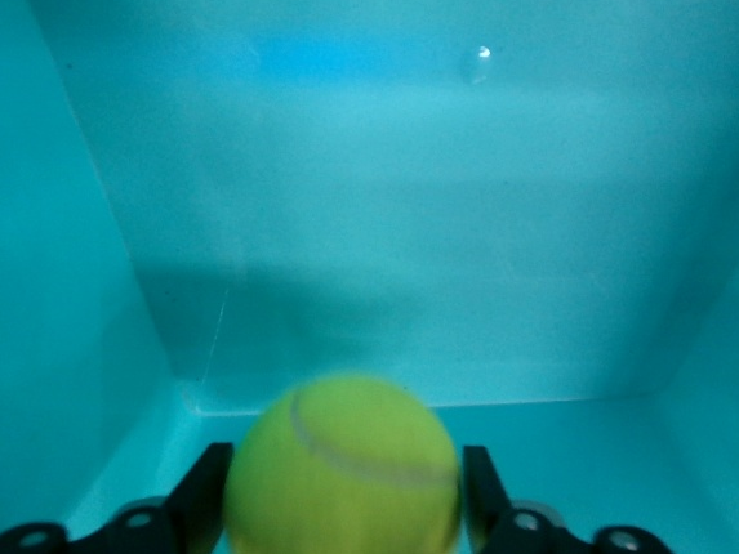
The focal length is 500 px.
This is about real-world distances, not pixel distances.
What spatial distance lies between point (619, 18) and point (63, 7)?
14.1 centimetres

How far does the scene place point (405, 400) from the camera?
14.8cm

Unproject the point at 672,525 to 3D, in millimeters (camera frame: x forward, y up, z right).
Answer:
(192, -99, 121)

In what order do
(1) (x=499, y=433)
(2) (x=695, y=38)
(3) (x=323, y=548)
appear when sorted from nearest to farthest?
(3) (x=323, y=548)
(2) (x=695, y=38)
(1) (x=499, y=433)

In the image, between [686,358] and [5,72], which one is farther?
[686,358]

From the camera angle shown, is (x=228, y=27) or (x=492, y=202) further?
(x=492, y=202)

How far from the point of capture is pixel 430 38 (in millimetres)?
132

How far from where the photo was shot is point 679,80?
0.143 m

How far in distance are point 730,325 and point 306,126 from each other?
0.172 m

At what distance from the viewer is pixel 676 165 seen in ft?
0.524

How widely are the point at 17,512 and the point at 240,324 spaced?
8.8 cm

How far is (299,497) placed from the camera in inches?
4.71

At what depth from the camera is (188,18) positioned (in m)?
0.126

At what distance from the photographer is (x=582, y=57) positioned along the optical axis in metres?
0.137

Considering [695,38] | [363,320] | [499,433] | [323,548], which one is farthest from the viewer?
[499,433]

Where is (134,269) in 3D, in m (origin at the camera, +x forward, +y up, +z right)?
(0.173, 0.002, -0.080)

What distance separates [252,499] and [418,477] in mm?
42

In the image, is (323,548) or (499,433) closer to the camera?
(323,548)

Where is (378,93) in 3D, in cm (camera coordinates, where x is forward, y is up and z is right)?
(14.1, 5.2, 0.3)

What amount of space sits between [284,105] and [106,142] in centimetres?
5.2

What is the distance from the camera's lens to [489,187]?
16.1cm

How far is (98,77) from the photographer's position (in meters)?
0.134

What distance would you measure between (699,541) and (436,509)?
137mm
